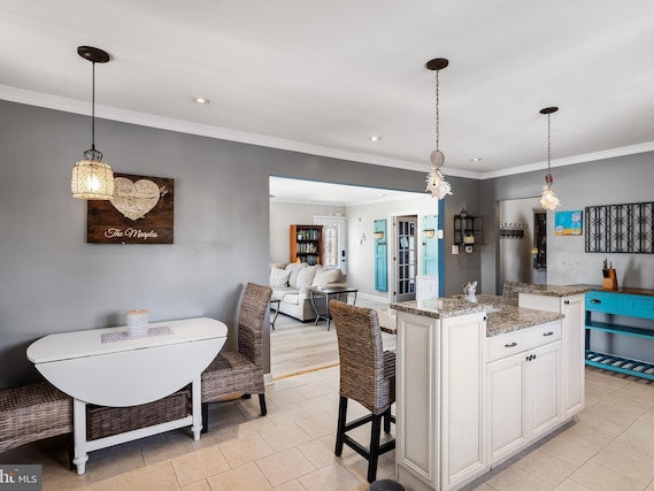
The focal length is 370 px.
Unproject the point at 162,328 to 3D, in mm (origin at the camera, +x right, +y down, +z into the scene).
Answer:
(-1216, 612, 2772)

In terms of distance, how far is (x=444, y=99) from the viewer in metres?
2.63

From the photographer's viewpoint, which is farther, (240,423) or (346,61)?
(240,423)

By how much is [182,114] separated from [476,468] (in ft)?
10.2

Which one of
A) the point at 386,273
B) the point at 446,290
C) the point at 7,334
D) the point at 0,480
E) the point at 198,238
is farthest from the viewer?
the point at 386,273

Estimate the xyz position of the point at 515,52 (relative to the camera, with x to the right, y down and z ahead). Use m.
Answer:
(1.00, -1.02, 1.97)

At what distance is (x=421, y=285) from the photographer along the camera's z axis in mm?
7902

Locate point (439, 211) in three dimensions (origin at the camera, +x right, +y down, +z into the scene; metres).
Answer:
(1.56, -0.48, 5.14)

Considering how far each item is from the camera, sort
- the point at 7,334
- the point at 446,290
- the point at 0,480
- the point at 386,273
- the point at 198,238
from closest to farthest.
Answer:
the point at 0,480
the point at 7,334
the point at 198,238
the point at 446,290
the point at 386,273

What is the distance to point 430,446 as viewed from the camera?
6.17ft

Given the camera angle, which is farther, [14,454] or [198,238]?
[198,238]

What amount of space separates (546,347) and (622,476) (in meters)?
0.77

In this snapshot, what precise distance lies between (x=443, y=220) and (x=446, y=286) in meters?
0.91

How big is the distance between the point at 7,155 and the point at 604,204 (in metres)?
5.50

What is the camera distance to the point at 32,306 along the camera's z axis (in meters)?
2.59

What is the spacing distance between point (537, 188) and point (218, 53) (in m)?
4.27

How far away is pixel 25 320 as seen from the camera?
2566 millimetres

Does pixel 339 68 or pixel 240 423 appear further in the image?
pixel 240 423

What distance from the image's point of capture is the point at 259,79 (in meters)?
2.35

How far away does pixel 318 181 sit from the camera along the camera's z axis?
395cm

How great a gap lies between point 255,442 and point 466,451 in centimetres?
138

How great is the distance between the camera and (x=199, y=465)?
2302mm

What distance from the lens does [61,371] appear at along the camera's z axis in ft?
7.04
